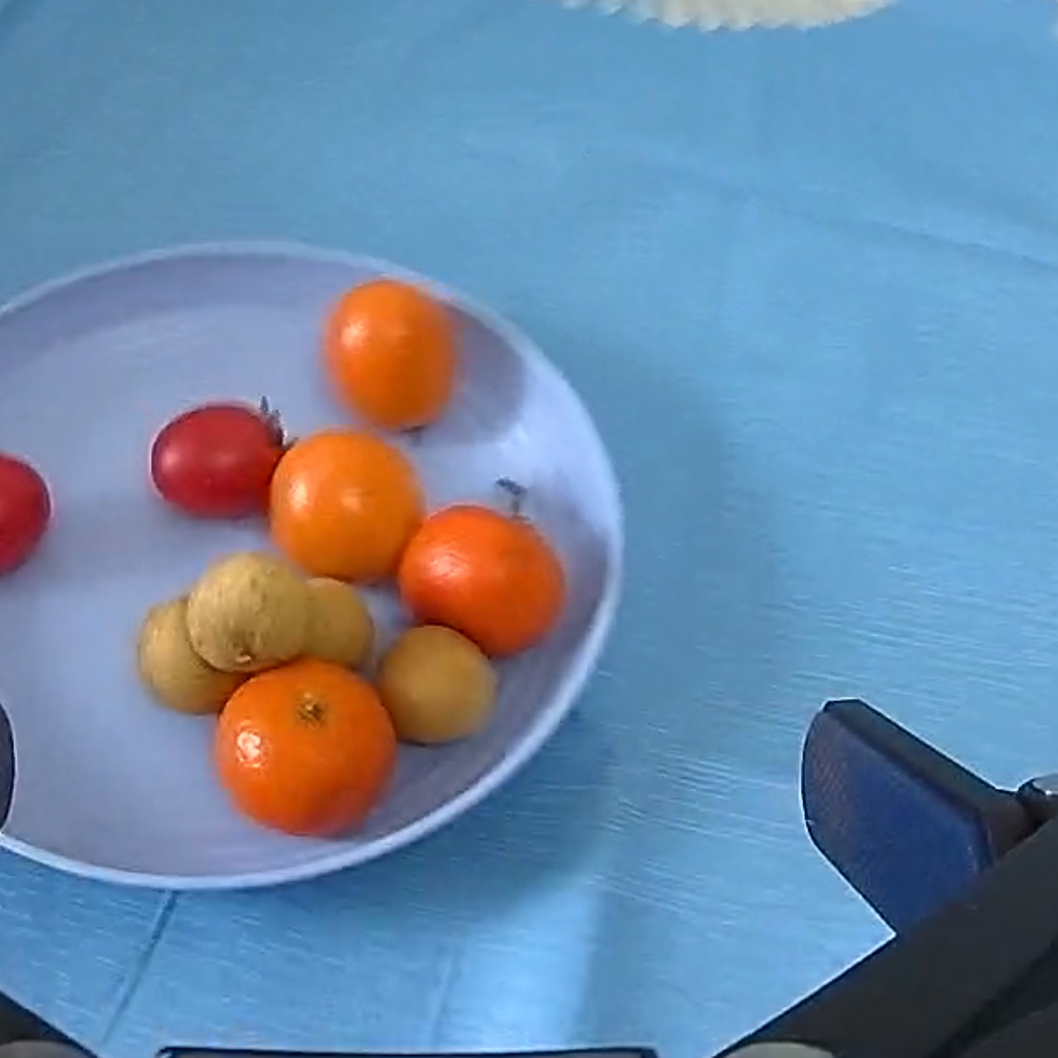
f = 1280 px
Prompt: To drag a cursor across this photo from the round tan fruit at (172,667) to the small yellow-brown round fruit at (437,682), which way would you move the mouse, right or left?
Response: right

Prompt: Scanning sideways across the image, starting from which edge, right or left, would the plate at (68,376) turn up later?
Response: right

Prompt: Which way, left or right, should the robot turn its wrist to bring the plate at (68,376) to the middle of the picture?
Response: left

Prompt: Sliding the blue cloth at (1023,414) straight sideways out of the frame, which way is the longer trip, left or right?
Response: left

